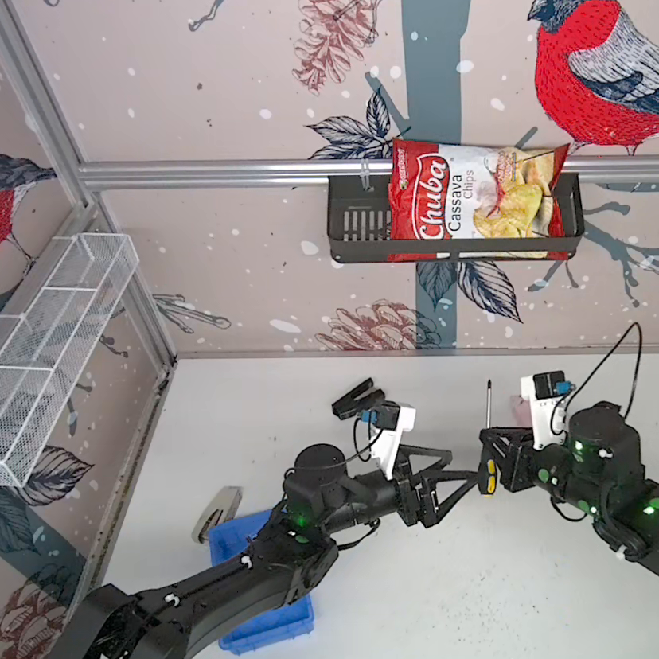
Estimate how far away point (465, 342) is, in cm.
126.2
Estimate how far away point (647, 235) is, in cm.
108.0
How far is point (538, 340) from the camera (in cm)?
125.8
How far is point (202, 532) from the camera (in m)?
0.946
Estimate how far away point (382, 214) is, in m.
0.959
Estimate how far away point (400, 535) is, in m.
0.960
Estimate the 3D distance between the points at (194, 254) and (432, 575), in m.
0.732
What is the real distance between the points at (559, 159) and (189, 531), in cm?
82.9
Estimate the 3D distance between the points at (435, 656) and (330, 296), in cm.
70.1
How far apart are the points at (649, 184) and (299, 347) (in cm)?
75.4
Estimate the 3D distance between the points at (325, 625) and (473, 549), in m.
0.260
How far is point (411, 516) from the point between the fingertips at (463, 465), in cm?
10.7
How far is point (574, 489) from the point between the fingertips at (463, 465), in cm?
15.4
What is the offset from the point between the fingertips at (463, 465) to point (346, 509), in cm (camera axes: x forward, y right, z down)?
-6.6, -14.4, 4.5
